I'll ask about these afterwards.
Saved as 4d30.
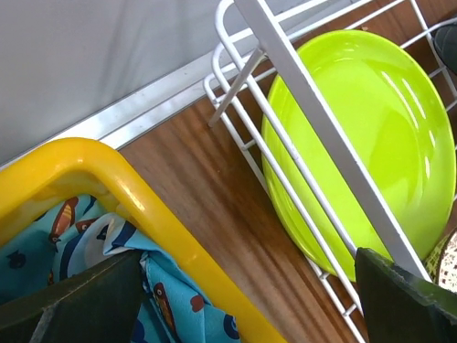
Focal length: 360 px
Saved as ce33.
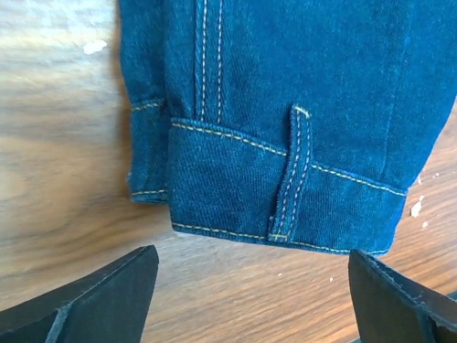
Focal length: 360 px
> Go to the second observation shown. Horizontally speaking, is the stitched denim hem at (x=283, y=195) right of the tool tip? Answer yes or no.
yes
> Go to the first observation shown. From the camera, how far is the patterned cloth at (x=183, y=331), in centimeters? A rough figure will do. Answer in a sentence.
The distance from the camera to the patterned cloth at (x=183, y=331) comes out to 13cm.
